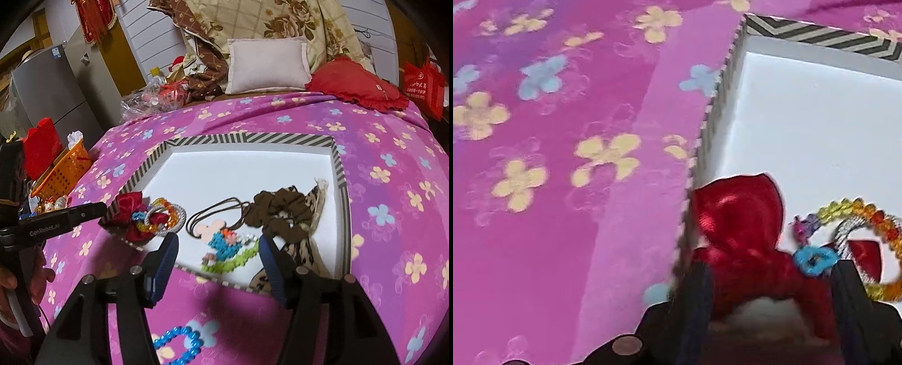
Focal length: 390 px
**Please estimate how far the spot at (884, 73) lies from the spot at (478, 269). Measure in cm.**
Approximately 32.1 cm.

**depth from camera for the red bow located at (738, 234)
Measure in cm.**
Approximately 18.2 cm.

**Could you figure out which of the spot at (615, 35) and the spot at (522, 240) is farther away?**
The spot at (615, 35).

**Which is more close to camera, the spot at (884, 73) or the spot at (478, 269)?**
The spot at (478, 269).

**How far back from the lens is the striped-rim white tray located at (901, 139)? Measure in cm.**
Approximately 23.9 cm.

